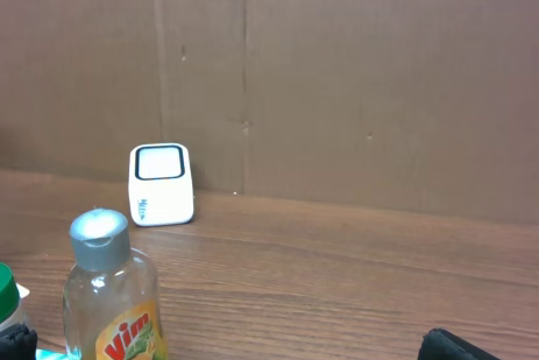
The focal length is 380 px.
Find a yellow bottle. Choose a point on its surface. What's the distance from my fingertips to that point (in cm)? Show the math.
Where the fingertips would meet: at (238, 347), depth: about 9.5 cm
Yellow bottle: at (116, 347), depth: about 22.7 cm
Forward = object depth - fingertip depth = 22.7 - 9.5 = 13.2 cm
Right of the fingertips: about -7.3 cm
Down from the fingertips: about 4.9 cm
Straight-line distance = sqrt(forward^2 + right^2 + down^2) = sqrt(13.2^2 + (-7.3)^2 + 4.9^2) = 15.9 cm
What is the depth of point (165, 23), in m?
0.58
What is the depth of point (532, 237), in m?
0.53
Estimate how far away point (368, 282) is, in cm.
43.0
